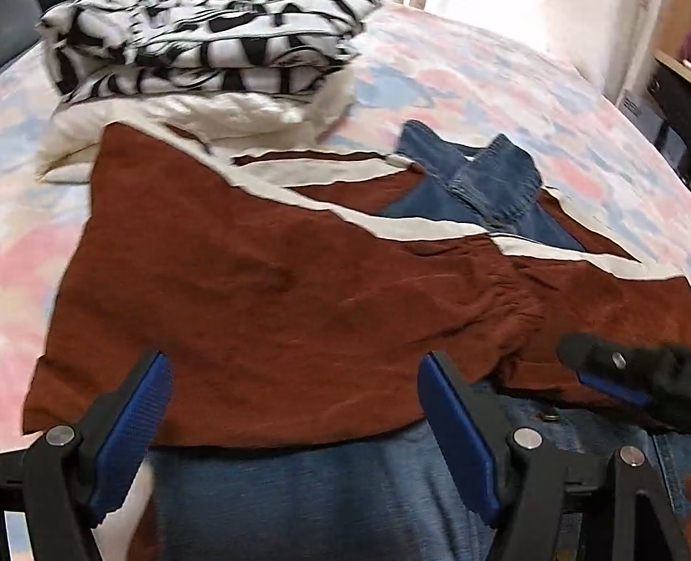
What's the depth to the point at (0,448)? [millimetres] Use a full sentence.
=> In this image, the depth of the point at (0,448) is roughly 150 millimeters.
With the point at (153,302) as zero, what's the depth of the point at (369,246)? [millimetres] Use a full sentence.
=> Depth-wise, the point at (369,246) exceeds the point at (153,302) by 111 millimeters.
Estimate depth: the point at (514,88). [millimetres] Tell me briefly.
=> The depth of the point at (514,88) is 701 millimeters.
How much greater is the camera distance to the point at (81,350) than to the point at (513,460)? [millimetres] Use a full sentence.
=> Subtracting the depth of the point at (513,460) from that of the point at (81,350) gives 101 millimeters.
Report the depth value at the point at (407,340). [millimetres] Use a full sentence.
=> From the lens, the point at (407,340) is about 243 millimeters away.
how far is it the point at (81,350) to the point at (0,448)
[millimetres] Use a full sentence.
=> The segment joining the point at (81,350) and the point at (0,448) has a length of 89 millimeters.
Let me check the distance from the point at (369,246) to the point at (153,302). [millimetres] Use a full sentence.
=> The real-world distance between the point at (369,246) and the point at (153,302) is approximately 163 millimeters.
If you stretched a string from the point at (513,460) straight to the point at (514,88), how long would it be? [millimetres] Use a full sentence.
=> The actual distance between the point at (513,460) and the point at (514,88) is close to 824 millimeters.
